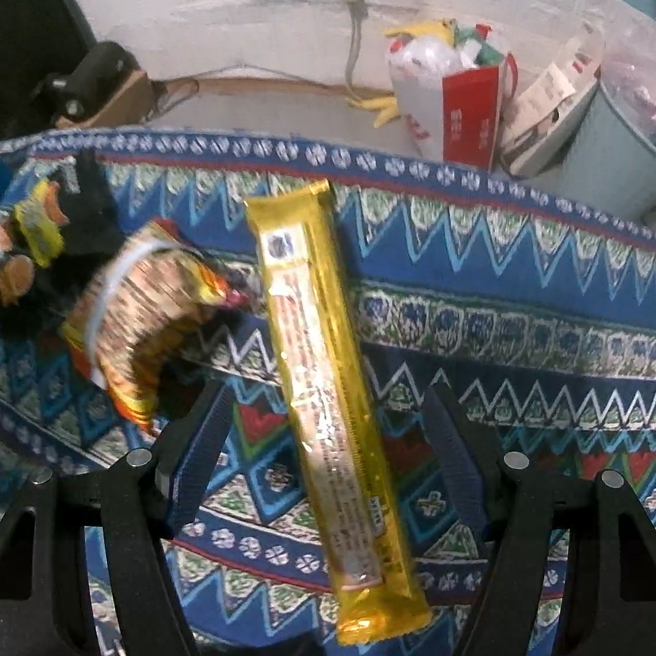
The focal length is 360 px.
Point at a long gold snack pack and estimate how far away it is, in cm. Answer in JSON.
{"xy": [346, 474], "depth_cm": 11.9}
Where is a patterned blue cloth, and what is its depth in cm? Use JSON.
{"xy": [587, 338], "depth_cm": 15.1}
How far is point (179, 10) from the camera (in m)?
0.56
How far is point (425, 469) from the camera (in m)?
0.15
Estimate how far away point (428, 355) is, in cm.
16.2
